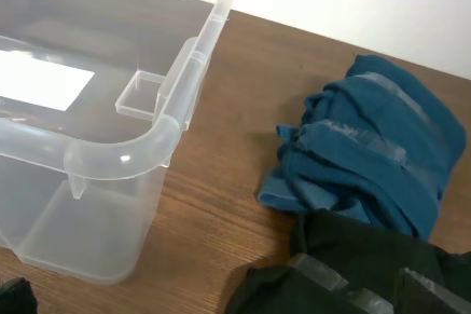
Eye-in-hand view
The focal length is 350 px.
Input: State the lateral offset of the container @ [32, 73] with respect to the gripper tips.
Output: left by 18.0 cm
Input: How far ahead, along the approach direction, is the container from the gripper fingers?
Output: 30.5 cm
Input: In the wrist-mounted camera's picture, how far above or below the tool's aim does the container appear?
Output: up by 1.0 cm
